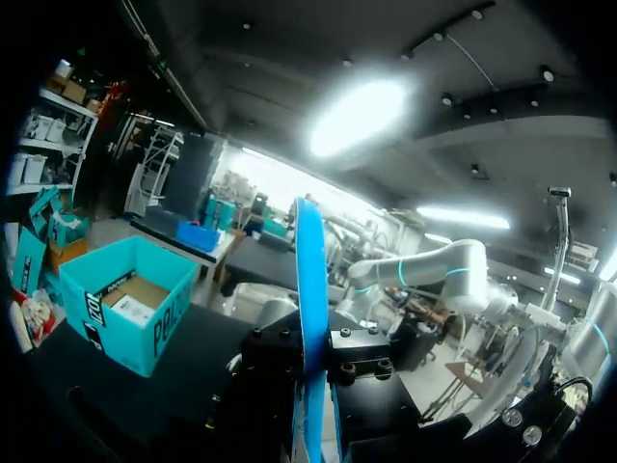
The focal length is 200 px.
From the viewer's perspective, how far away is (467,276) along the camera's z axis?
14.91 inches

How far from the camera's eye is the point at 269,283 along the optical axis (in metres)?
1.285

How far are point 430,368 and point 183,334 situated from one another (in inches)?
114.41

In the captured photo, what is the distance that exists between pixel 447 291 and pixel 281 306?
16.21 inches

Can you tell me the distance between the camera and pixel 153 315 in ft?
0.931

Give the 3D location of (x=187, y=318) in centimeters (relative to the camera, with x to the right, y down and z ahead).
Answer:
(-41.1, 26.1, 52.9)

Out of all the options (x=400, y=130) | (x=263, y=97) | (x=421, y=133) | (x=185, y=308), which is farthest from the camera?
(x=263, y=97)

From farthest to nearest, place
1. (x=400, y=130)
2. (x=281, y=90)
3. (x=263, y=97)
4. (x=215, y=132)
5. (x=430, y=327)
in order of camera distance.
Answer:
1. (x=215, y=132)
2. (x=263, y=97)
3. (x=281, y=90)
4. (x=400, y=130)
5. (x=430, y=327)

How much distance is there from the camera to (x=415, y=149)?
270.0cm

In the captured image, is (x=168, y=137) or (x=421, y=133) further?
(x=168, y=137)

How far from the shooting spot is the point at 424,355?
1.865 meters

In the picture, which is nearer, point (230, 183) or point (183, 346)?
point (183, 346)

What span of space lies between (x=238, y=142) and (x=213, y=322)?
6041 mm

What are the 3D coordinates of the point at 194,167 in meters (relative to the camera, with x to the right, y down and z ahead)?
(-1.042, -0.612, 1.467)

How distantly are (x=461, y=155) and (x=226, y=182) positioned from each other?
5.906 meters

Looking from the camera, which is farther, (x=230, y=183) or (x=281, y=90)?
(x=230, y=183)

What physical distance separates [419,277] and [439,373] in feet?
8.538

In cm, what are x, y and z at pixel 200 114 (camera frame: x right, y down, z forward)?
(-297.8, -321.7, 395.7)

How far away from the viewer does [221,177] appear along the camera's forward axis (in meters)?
5.482

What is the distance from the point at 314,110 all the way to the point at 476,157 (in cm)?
299.9

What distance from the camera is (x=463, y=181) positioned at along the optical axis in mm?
3153

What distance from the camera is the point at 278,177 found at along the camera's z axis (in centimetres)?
575.8

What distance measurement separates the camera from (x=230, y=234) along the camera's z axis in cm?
206.7
